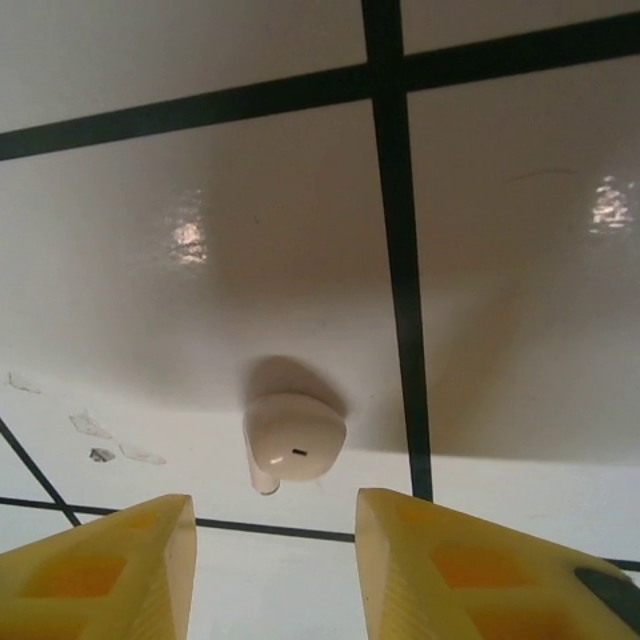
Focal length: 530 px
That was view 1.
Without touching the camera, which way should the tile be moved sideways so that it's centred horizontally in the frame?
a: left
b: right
b
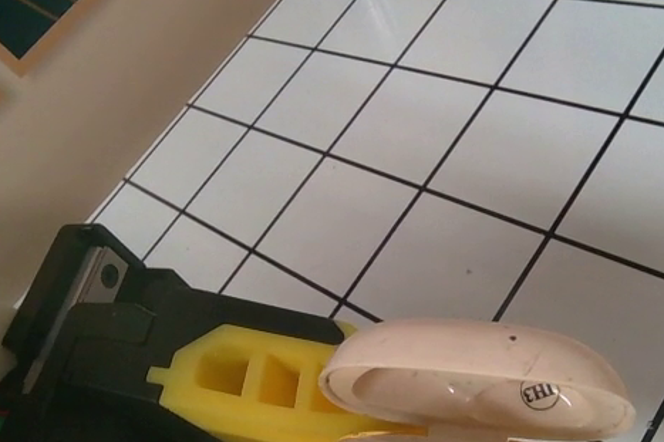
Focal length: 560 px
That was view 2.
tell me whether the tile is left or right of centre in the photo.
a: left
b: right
b
